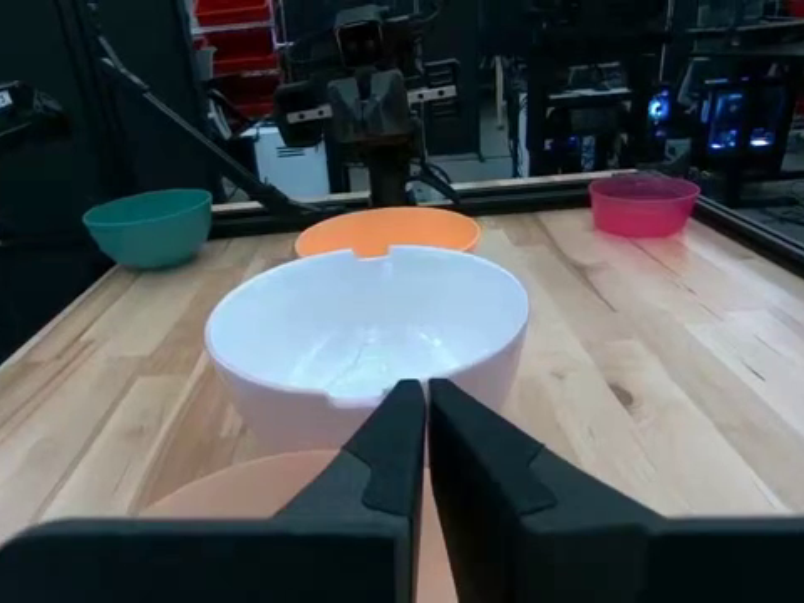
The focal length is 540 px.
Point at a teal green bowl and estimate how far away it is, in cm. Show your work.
Pixel: (149, 228)
Endpoints: (95, 237), (210, 223)
Apparent size = sqrt((210 - 95)^2 + (237 - 223)^2) = 116 px
Physical size ≈ 12.8 cm
Depth = focal length * physical size / apparent size = 540 * 12.8 / 116 = 59.6 cm
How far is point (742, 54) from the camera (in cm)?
264.8
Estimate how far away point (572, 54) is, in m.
2.270
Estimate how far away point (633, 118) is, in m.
2.491
